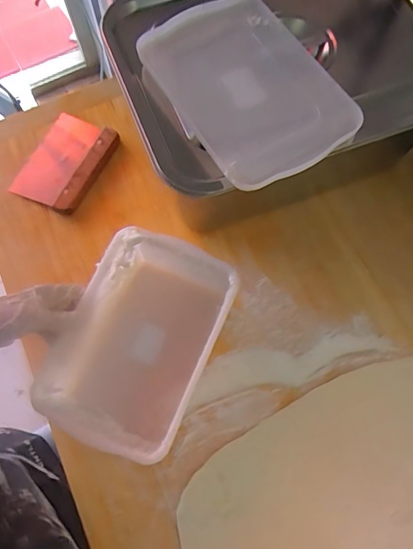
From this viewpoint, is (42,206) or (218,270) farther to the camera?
(42,206)

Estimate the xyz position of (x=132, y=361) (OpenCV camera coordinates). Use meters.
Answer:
(-0.091, 0.109, 0.526)

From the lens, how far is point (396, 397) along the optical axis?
0.511 m

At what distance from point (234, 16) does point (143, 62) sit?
120 millimetres

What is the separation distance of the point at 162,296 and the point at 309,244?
0.708 ft

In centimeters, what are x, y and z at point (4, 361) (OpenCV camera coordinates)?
(-60.1, 25.8, 125.9)

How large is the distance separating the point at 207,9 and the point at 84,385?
0.475 meters

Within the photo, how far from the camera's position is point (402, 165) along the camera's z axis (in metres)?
0.609

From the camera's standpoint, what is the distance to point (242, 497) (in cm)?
47.4

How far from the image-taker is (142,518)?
0.470 metres

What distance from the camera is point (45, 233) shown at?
571 millimetres

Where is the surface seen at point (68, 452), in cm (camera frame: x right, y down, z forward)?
(-15.7, 20.2, 48.0)

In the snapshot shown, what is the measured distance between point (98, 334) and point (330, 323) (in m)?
0.294

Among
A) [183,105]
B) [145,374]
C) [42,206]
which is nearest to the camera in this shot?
[183,105]

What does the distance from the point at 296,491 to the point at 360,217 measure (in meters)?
0.365

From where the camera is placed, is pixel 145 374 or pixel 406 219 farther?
pixel 406 219

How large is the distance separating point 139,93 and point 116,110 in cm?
14.7

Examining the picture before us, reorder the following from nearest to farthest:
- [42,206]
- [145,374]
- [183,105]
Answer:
[183,105], [145,374], [42,206]

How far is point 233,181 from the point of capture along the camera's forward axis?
0.409 metres

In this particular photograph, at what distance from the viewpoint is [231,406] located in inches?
19.93

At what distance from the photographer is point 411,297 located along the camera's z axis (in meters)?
0.567

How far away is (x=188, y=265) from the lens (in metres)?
0.496
